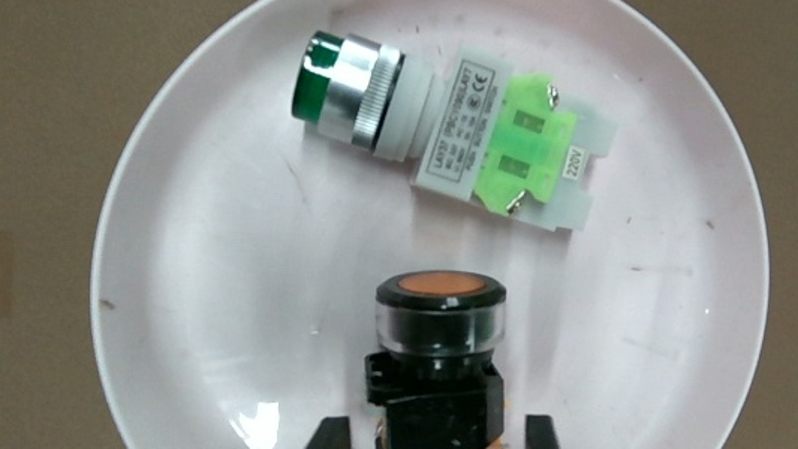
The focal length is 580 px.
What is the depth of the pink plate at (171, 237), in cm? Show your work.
True span ~ 18.5 cm
Edges: (92, 264), (768, 264)
Span in the image = 768 - 92 = 676 px
Depth = focal length * true span / span in the image = 580 * 18.5 / 676 = 15.9 cm
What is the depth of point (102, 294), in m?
0.141
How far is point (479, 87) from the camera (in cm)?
14.2
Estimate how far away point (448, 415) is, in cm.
14.2
